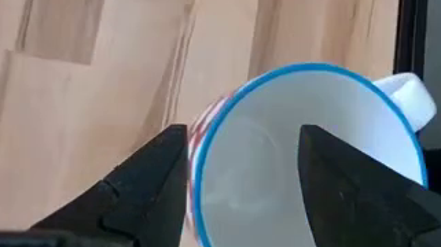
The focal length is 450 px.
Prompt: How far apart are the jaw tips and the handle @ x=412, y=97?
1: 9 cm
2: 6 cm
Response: 1

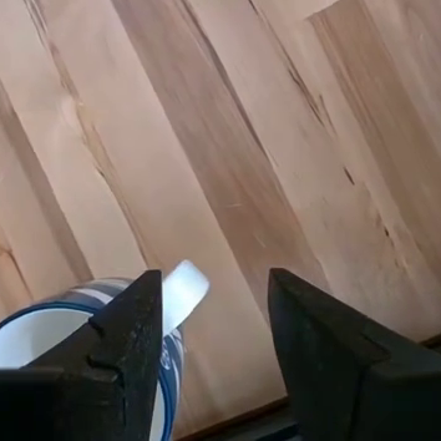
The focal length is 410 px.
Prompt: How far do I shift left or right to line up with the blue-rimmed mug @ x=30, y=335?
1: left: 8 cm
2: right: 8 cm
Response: 1

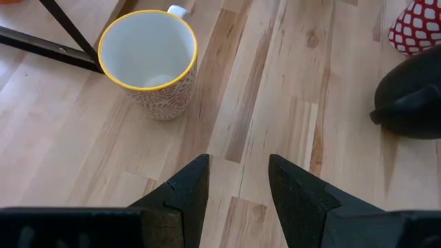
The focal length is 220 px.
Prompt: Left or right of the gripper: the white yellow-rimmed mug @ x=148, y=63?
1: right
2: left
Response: 2

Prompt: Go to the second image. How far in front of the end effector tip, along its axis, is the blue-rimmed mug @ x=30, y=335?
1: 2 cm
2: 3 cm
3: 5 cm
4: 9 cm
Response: 3

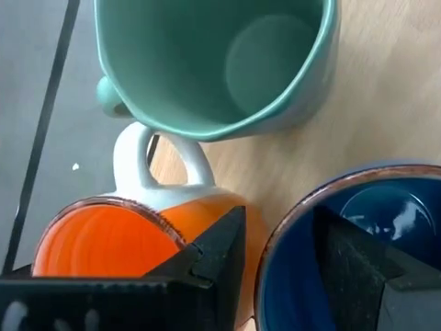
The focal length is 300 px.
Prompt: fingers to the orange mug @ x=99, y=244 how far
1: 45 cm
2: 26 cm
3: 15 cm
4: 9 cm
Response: 4

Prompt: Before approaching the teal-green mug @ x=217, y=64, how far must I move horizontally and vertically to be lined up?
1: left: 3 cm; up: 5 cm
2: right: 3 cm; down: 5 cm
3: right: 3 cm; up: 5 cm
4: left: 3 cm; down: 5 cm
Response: 1

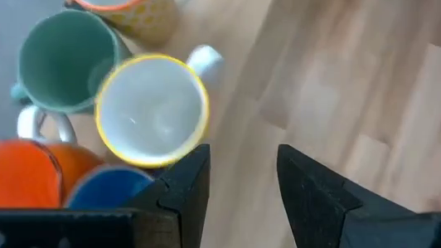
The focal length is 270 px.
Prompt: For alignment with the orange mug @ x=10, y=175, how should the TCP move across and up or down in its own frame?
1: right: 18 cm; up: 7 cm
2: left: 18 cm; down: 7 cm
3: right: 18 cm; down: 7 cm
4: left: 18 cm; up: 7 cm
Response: 2

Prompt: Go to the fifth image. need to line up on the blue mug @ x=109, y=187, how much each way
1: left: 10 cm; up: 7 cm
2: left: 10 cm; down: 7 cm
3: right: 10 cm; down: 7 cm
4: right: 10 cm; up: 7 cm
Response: 2

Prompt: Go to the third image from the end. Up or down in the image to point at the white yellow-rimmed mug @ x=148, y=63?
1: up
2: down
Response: 1

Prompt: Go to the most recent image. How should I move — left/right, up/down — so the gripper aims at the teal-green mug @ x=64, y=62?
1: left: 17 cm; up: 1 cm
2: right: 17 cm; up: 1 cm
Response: 1

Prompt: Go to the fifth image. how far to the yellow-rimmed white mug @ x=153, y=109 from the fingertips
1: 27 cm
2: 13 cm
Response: 2

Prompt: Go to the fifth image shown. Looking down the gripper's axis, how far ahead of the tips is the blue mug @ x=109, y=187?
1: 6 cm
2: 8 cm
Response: 2

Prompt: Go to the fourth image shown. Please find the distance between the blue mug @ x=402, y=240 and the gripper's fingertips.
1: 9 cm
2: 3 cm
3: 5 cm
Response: 1

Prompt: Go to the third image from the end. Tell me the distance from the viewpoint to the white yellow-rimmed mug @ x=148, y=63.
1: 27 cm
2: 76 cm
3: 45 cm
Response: 1

